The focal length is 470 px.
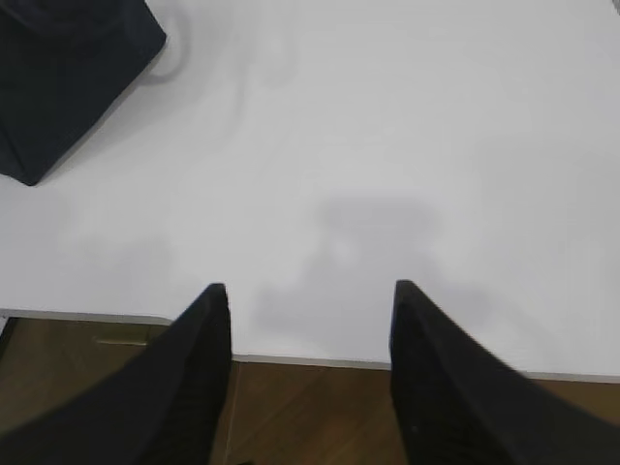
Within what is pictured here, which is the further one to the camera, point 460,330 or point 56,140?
point 56,140

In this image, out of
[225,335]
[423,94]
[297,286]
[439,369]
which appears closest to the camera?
[439,369]

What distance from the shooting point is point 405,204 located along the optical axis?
41.6cm

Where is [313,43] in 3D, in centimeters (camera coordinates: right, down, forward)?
(0.2, -19.6, 54.5)

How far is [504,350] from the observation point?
34.3 centimetres

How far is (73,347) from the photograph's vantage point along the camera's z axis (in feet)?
3.669

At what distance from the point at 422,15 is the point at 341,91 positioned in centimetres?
16.3

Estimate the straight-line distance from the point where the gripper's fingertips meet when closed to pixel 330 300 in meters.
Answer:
0.251

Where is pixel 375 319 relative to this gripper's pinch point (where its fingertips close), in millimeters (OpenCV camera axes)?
(49, 53, 238)

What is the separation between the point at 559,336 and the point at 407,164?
188mm

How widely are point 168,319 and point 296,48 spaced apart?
0.333 metres

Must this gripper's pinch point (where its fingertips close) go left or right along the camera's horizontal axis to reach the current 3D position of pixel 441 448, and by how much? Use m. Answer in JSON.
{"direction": "right", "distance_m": 0.023}

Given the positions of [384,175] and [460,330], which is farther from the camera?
[384,175]

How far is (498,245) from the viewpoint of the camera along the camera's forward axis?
0.391 m

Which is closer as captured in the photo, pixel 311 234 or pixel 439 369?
pixel 439 369

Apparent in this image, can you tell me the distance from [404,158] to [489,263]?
0.409 ft

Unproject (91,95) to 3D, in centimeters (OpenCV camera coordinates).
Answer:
(-20.4, -11.1, 44.4)

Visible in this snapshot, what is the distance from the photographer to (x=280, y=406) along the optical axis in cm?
109.0

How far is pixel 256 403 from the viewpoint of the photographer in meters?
1.093

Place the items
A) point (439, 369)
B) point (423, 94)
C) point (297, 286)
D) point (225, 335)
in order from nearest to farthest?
point (439, 369) → point (225, 335) → point (297, 286) → point (423, 94)

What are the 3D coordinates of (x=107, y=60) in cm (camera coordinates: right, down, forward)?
(-19.0, -14.3, 44.3)

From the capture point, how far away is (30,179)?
1.417ft

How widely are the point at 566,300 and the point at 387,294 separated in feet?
0.438

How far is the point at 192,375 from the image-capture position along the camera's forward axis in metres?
0.085

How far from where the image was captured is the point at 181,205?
0.422 meters

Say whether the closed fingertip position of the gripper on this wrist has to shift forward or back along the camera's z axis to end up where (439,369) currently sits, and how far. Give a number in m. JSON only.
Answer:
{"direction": "back", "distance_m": 0.040}

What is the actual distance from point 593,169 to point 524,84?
118 millimetres
